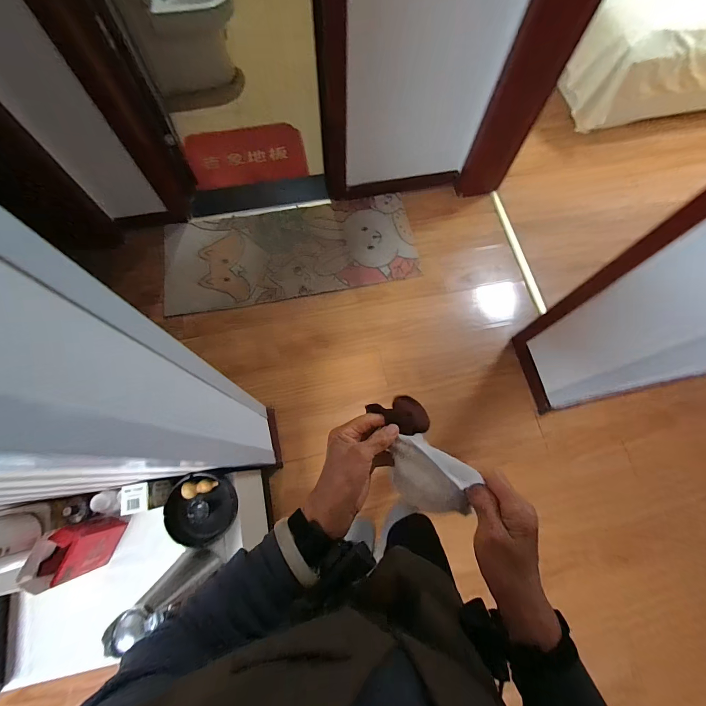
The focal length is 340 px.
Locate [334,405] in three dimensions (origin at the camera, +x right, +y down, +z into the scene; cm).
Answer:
(-7.6, 21.9, 140.0)

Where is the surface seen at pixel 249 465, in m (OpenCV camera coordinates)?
(-0.355, 0.384, 1.155)

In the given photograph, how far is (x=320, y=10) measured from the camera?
1037mm

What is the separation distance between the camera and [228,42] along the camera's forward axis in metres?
1.97

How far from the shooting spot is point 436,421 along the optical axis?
1.39 m

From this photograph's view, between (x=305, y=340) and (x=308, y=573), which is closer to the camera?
(x=308, y=573)

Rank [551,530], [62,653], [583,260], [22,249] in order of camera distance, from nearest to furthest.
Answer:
[22,249] < [62,653] < [551,530] < [583,260]

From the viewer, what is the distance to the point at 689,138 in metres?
1.69

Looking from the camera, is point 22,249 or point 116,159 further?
point 116,159

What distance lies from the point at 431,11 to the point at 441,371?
4.125 ft

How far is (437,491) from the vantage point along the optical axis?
0.39 meters

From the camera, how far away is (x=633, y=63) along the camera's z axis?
1.40 metres

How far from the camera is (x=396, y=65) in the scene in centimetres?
124.3

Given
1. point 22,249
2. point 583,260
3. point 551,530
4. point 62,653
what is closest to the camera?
point 22,249

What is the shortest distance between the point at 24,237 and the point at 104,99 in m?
1.24

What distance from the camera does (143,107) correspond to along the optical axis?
1305mm

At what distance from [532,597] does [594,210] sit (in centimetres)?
191.5

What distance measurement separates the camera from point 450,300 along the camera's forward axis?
155.7cm

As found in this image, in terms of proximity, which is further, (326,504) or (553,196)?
(553,196)

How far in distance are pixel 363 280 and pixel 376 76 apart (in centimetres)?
77.5

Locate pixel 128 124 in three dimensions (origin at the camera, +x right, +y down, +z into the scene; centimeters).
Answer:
(-84.5, -85.9, 127.3)

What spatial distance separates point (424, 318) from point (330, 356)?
46.8 centimetres

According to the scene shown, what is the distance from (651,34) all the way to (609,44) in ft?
0.45
